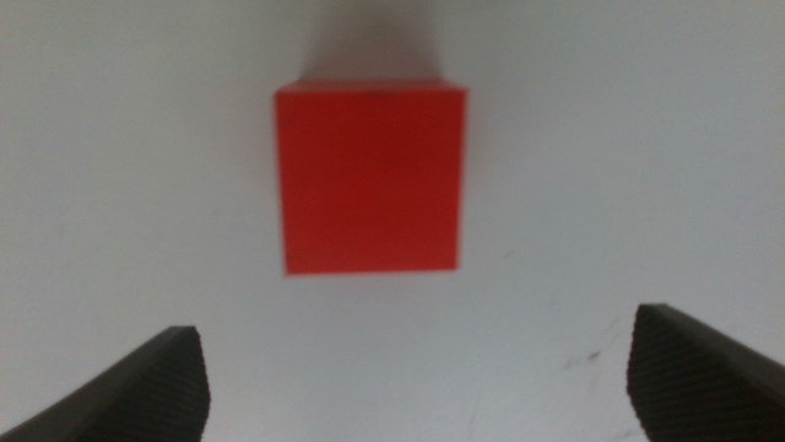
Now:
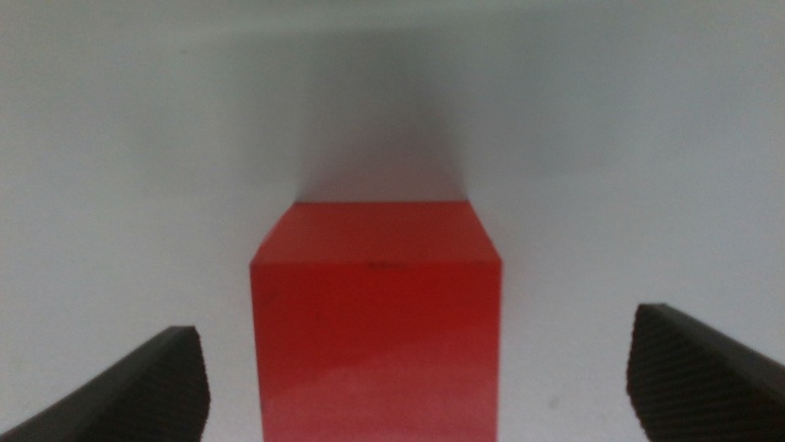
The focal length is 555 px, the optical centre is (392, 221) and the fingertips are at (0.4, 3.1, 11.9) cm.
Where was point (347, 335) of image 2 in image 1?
[346, 153]
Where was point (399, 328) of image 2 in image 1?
[386, 148]
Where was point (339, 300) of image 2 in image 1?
[340, 123]
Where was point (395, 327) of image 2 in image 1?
[383, 147]
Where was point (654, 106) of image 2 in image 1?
out of view
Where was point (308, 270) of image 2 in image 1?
[318, 99]
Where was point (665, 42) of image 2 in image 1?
out of view
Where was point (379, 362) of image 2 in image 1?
[370, 182]
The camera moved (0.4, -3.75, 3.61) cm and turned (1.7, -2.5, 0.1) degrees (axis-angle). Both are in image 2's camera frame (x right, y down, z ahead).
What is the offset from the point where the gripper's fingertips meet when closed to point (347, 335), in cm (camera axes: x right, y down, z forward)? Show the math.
Match in image 1: (346, 153)
Lens distortion: small
Without the rotation = (346, 153) rotated by (-1.7, 2.5, -0.1) degrees = (370, 170)
Disparity in y = 170 - 335 = -165 px
Pixels from centre = 170 - 221 = -51 px
Depth = (focal length * move down - pixels from centre * move ahead) / disparity = (555 * (-3.75) - (-51) * 3.61) / (-165) = (-2081.25 - (-184.11)) / (-165) = -1897.14 / (-165) = 11.5 cm
Right of the camera = (x - centre x) * depth / focal length = (347 - 392) * 11.5 / 555 = -0.9 cm
Down from the camera = (y - centre y) * depth / focal length = (335 - 221) * 11.5 / 555 = 2.4 cm
Offset = (right, down, depth) - fingertips = (-0.9, 2.4, 11.5) - (0.4, 3.1, 11.9) = (-1.3, -0.7, -0.4) cm
Would closing now pinch that exact spot? yes
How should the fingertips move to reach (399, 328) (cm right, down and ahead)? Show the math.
Match in image 1: (386, 148)
Lens distortion: small
Without the rotation = (386, 148) rotated by (-1.7, 2.5, -0.1) degrees = (410, 165)
Disparity in y = 165 - 328 = -163 px
Pixels from centre = 165 - 221 = -56 px
Depth = (focal length * move down - pixels from centre * move ahead) / disparity = (555 * (-3.75) - (-56) * 3.61) / (-163) = (-2081.25 - (-202.16)) / (-163) = -1879.09 / (-163) = 11.5 cm
Right of the camera = (x - centre x) * depth / focal length = (399 - 392) * 11.5 / 555 = 0.1 cm
Down from the camera = (y - centre y) * depth / focal length = (328 - 221) * 11.5 / 555 = 2.2 cm
Offset = (right, down, depth) - fingertips = (0.1, 2.2, 11.5) - (0.4, 3.1, 11.9) = (-0.3, -0.9, -0.4) cm
Would closing now pinch that exact spot? maybe
